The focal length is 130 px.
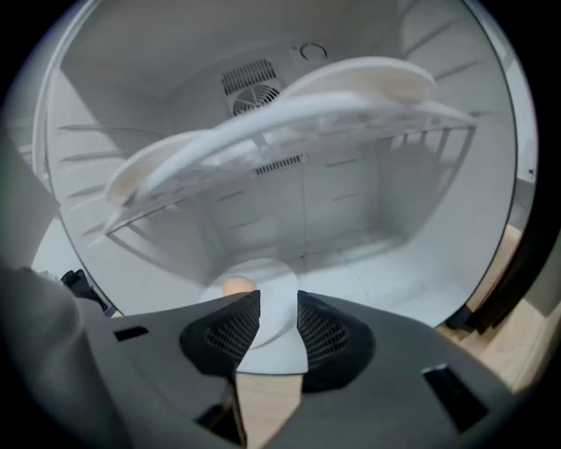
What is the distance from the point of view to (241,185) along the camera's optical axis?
223mm

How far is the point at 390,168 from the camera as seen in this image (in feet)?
0.526

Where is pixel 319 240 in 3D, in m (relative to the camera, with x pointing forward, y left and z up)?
(0.250, -0.077, -0.029)

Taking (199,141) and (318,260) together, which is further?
(318,260)

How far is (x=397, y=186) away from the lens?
0.159m

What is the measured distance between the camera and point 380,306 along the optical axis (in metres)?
0.109

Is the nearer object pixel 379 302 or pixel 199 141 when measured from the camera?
pixel 199 141

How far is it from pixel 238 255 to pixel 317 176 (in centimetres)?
21.8

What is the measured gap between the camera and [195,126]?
17.6 centimetres

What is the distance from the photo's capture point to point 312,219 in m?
0.241

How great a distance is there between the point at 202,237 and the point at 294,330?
0.718 ft

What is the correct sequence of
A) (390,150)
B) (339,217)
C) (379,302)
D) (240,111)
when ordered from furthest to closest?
(339,217)
(240,111)
(390,150)
(379,302)

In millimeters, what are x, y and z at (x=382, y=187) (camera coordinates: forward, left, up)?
(192, -178, 67)

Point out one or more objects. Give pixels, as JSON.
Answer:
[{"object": "white plate", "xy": [263, 299]}, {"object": "bun", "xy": [234, 286]}]

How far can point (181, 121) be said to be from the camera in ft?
0.557

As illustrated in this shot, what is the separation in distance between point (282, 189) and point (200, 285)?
21.9 cm

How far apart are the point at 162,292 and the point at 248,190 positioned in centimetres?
20.3

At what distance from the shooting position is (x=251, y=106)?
0.166m
